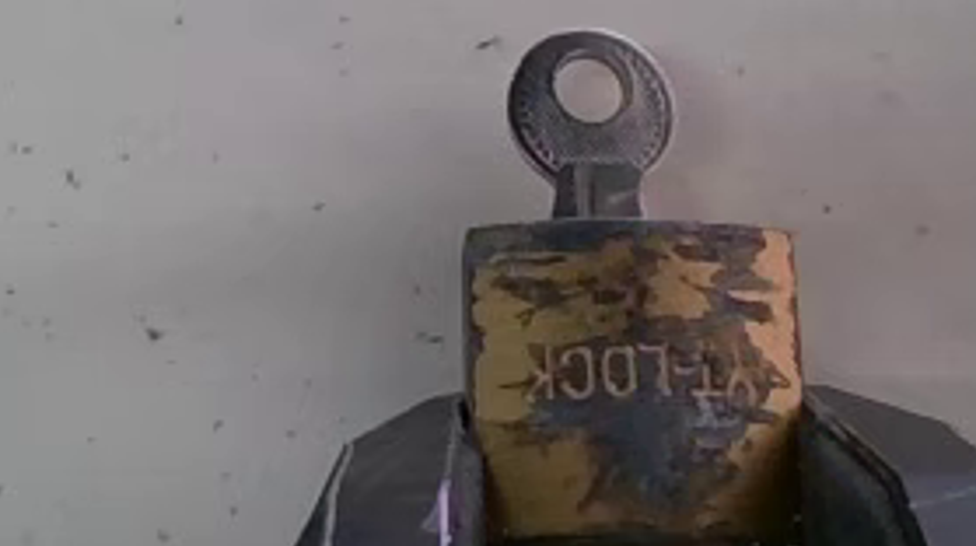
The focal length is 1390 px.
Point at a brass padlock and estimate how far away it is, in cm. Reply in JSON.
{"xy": [634, 344], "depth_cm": 9.5}
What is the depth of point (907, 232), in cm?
11.6
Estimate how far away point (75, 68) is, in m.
0.118
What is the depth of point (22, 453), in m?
0.109
